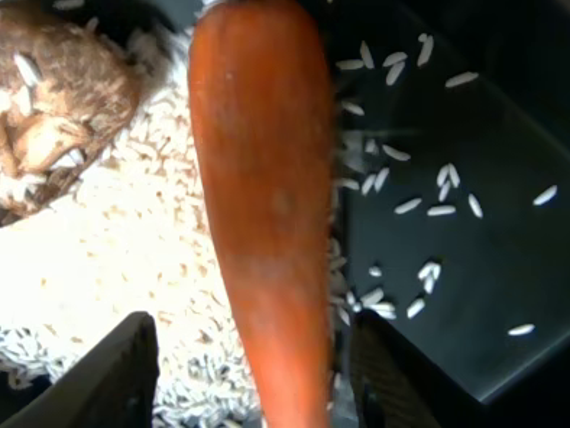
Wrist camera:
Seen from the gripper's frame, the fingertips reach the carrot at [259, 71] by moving 0.2 cm right, 5.0 cm up and 1.5 cm forward.
